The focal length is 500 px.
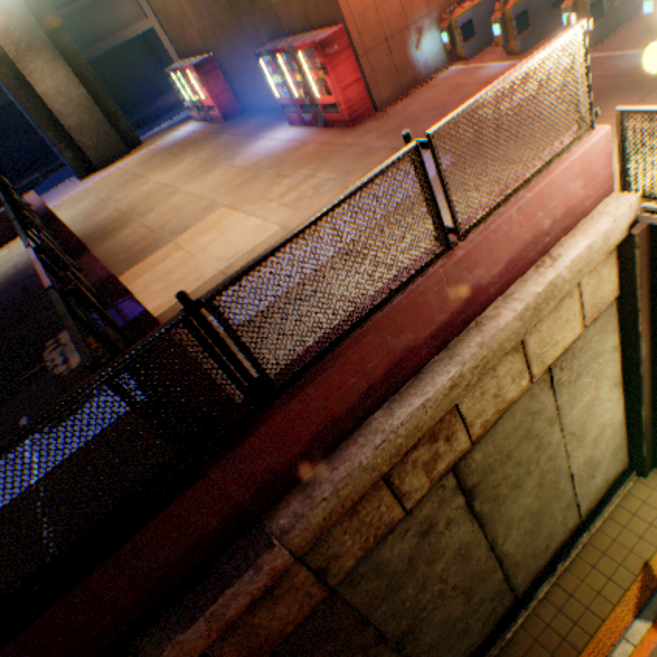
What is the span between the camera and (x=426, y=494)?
5952mm

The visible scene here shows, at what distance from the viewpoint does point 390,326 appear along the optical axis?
5010 mm

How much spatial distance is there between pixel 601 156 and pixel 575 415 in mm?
3872

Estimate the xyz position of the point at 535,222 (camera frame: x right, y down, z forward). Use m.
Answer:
(2.46, -1.23, 5.69)

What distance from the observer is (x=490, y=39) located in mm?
13582

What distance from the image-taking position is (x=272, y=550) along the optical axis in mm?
4593

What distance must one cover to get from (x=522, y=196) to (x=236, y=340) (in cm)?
360

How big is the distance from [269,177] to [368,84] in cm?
341

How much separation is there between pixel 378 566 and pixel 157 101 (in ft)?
117

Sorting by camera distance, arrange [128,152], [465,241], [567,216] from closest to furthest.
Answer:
[465,241] → [567,216] → [128,152]

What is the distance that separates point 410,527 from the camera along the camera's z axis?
5.98 meters

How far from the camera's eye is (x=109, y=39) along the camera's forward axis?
31752 mm

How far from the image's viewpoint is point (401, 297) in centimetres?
509

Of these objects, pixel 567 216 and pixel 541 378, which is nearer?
pixel 567 216

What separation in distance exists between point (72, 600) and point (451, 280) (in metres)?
4.45

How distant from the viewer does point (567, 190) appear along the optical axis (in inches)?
229

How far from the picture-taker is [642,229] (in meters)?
6.11

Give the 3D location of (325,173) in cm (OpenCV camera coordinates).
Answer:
(3, -345, 1165)

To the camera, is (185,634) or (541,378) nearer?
(185,634)

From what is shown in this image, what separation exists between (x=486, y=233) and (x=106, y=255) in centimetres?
1118

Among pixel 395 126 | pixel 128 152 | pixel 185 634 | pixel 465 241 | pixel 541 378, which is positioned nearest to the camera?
pixel 185 634

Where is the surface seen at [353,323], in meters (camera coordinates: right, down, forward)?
(0.27, -0.03, 4.84)

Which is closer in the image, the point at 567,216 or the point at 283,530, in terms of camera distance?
the point at 283,530
